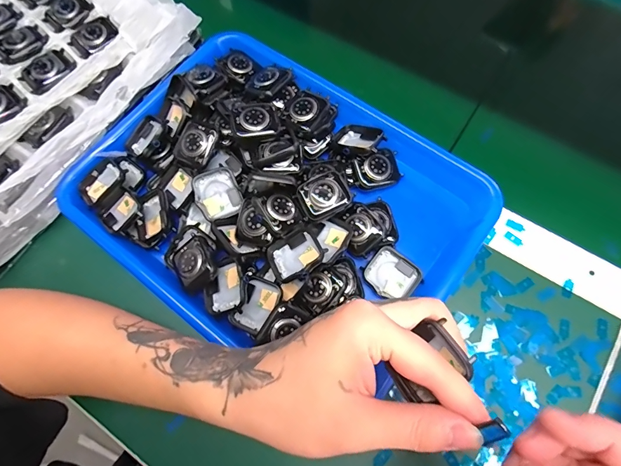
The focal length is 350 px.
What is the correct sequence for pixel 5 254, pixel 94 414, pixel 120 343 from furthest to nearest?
pixel 5 254 > pixel 94 414 > pixel 120 343

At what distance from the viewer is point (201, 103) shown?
1.100 ft

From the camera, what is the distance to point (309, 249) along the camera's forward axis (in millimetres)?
289

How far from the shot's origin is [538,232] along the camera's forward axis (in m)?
0.317

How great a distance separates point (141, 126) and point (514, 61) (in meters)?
0.778

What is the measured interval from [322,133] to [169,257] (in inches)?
7.05

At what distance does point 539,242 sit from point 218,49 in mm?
363

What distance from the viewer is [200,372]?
0.187 metres

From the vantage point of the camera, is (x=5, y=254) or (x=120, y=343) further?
(x=5, y=254)

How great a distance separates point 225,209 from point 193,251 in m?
0.047

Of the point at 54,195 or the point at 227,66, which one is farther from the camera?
the point at 227,66

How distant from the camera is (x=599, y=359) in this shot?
0.282m

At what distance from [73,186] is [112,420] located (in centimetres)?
20.5

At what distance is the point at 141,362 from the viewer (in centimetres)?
19.8

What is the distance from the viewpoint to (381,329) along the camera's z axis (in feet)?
0.561

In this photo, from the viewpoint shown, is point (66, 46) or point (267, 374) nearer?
point (267, 374)

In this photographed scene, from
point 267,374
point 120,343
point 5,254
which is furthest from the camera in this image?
point 5,254

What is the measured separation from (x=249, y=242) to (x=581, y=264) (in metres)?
0.287

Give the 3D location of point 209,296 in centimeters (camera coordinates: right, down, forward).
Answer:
(-8.3, 5.3, 29.4)

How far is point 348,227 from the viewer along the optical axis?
29.8 cm

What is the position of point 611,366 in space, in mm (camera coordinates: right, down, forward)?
(238, 105, 281)

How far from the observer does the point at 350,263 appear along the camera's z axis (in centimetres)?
30.6

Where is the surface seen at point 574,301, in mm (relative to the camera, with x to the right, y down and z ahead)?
(222, 58, 298)
